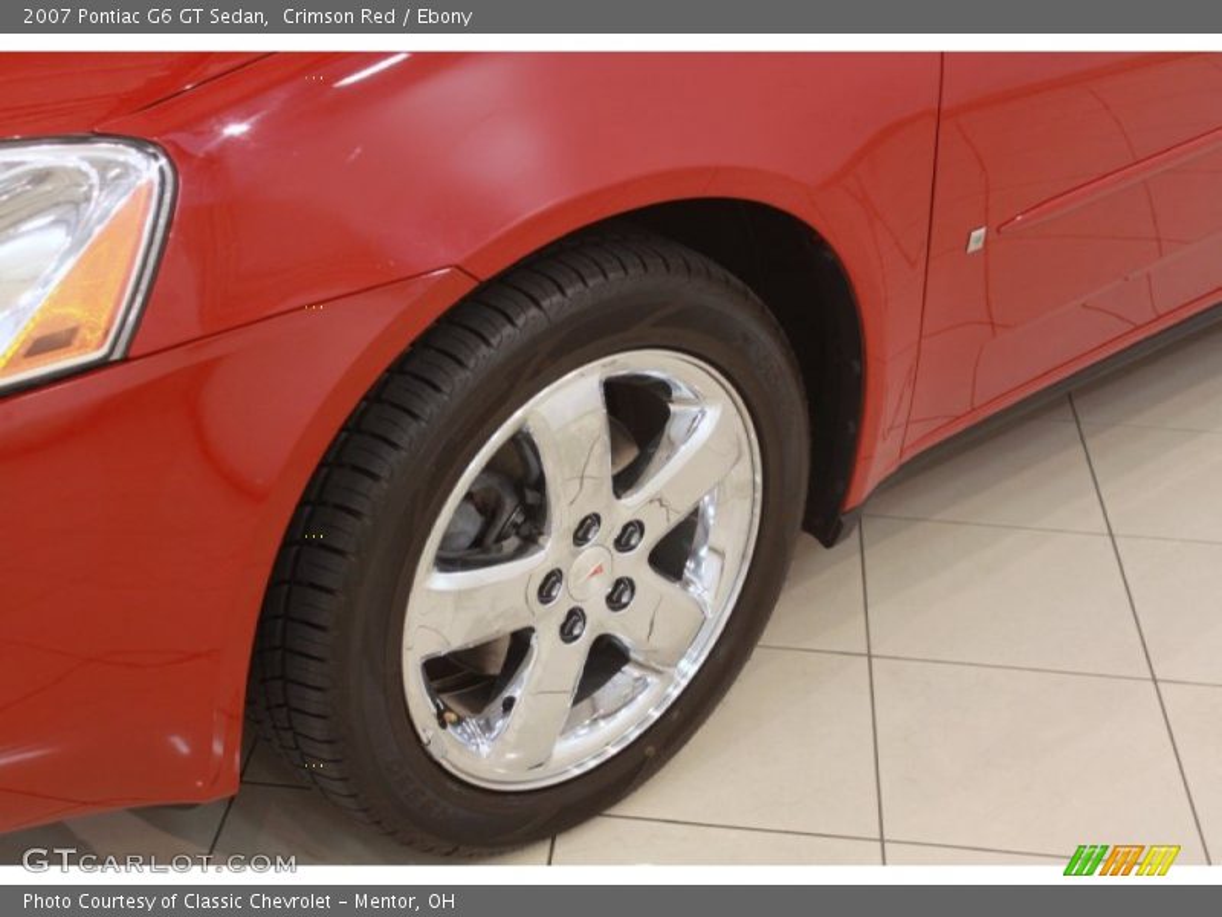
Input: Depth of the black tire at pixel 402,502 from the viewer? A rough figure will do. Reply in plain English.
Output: From the lens, the black tire at pixel 402,502 is about 199 centimetres away.
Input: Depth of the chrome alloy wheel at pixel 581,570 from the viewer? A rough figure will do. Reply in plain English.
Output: From the lens, the chrome alloy wheel at pixel 581,570 is about 222 centimetres away.
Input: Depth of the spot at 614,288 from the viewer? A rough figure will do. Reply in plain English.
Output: From the lens, the spot at 614,288 is about 205 centimetres away.
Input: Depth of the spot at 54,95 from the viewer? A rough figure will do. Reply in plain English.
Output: From the lens, the spot at 54,95 is about 190 centimetres away.
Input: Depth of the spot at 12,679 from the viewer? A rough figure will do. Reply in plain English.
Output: From the lens, the spot at 12,679 is about 189 centimetres away.
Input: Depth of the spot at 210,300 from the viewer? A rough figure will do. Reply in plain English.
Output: From the lens, the spot at 210,300 is about 184 centimetres away.
